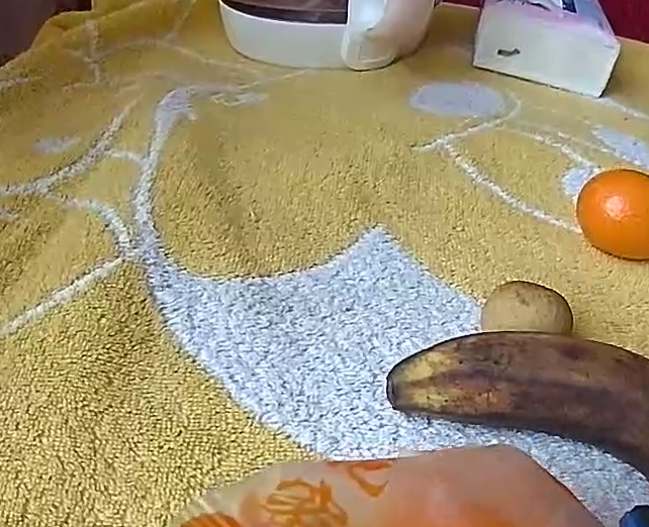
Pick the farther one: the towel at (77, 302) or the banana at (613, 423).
towel
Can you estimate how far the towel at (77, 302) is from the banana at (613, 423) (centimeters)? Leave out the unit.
17.3
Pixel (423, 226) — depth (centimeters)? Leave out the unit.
24.8
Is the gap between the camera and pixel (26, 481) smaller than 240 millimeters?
yes
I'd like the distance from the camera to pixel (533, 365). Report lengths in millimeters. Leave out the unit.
159
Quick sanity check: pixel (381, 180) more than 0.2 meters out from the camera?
yes
